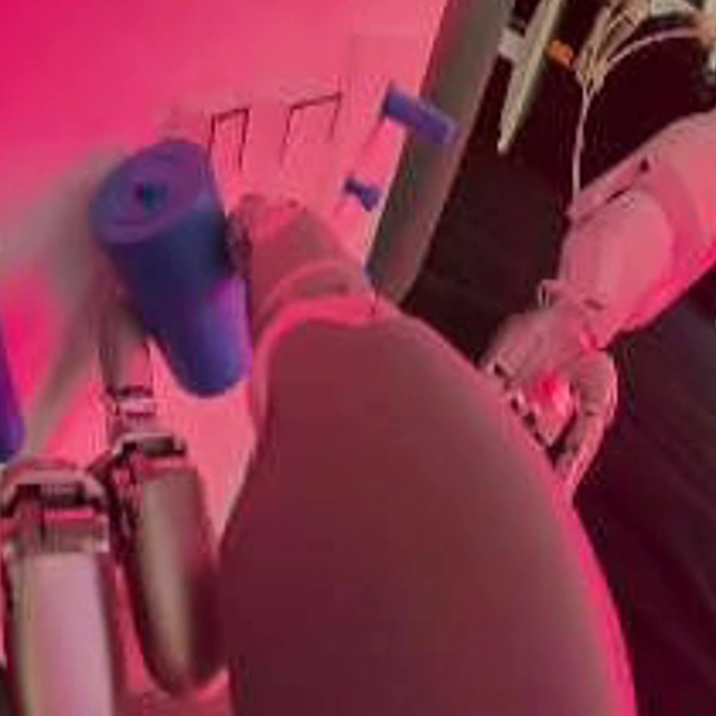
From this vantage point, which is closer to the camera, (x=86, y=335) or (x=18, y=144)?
(x=18, y=144)

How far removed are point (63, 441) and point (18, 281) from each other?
2.25 inches

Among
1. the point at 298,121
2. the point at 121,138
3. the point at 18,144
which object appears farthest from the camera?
the point at 298,121

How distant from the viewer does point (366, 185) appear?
260 millimetres

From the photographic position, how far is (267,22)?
14.3 cm

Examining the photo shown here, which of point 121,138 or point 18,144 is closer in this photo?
point 18,144

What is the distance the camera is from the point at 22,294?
0.094 metres

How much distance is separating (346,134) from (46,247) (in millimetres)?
173

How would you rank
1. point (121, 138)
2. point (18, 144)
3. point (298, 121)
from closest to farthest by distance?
1. point (18, 144)
2. point (121, 138)
3. point (298, 121)

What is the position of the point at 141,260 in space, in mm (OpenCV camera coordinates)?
(-51, -20, 102)

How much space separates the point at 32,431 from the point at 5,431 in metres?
0.034

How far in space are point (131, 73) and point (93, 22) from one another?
0.69 inches

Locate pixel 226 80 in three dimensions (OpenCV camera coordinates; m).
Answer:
(-0.040, -0.074, 0.137)

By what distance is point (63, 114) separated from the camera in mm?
86

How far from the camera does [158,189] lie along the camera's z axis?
104 mm

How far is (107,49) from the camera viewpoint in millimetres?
90

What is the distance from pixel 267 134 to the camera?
147mm

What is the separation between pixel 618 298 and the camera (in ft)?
1.262

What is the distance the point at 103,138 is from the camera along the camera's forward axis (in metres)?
0.101

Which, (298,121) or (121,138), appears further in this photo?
(298,121)

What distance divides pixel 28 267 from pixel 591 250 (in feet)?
1.397

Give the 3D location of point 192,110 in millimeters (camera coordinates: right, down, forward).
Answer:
(-46, -60, 122)

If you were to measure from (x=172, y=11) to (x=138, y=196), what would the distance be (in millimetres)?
43
